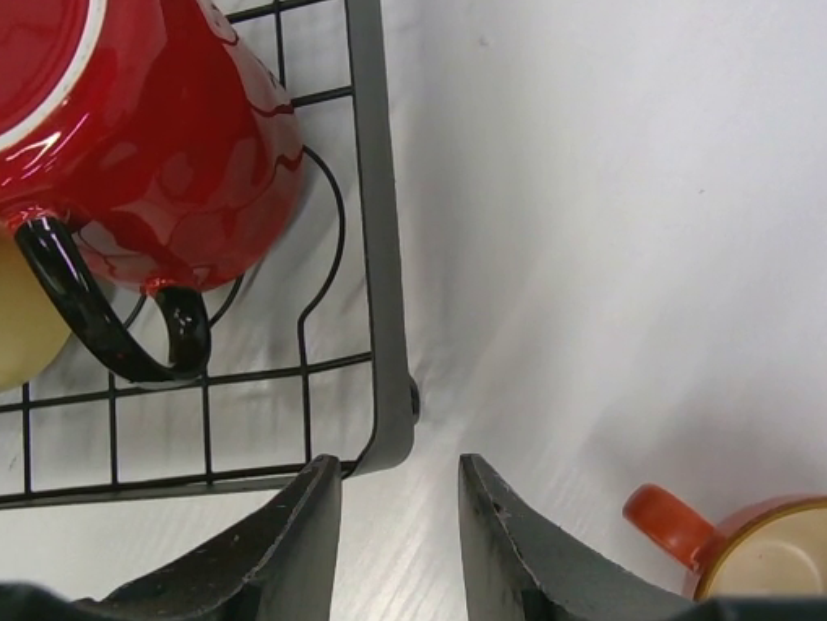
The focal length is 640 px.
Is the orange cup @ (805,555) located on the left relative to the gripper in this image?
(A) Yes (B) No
B
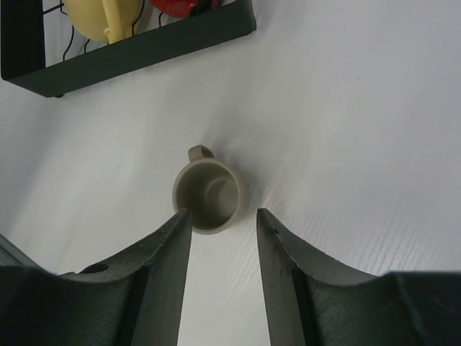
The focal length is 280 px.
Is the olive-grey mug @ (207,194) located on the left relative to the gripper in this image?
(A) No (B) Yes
B
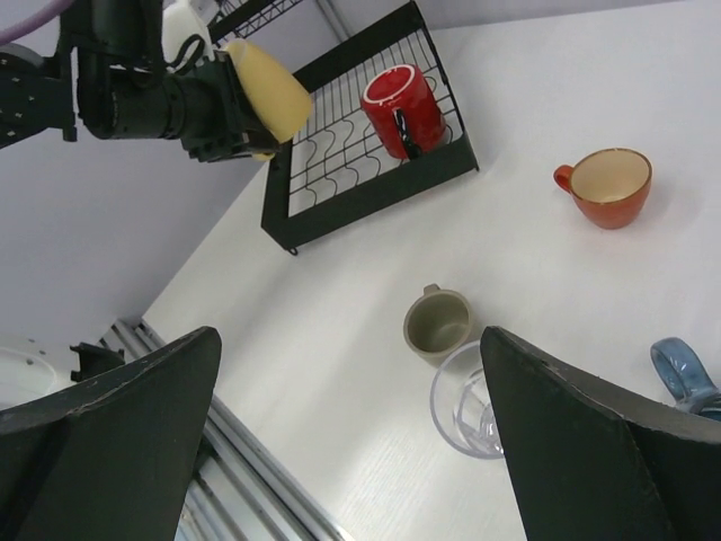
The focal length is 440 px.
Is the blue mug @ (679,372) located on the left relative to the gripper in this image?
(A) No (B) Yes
A
